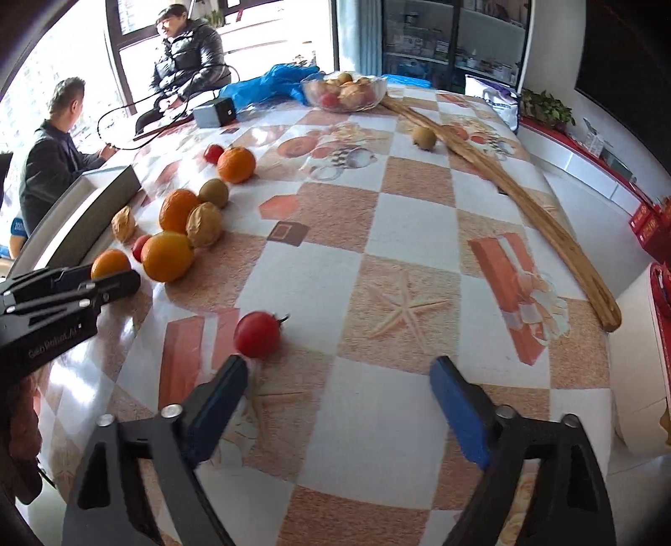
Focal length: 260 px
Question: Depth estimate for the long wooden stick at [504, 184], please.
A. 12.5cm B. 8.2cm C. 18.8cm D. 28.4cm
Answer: C

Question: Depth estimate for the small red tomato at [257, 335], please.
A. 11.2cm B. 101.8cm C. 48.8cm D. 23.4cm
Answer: A

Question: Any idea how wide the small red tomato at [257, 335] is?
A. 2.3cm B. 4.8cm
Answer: A

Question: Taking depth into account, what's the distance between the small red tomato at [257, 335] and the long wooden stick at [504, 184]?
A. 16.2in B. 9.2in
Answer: B

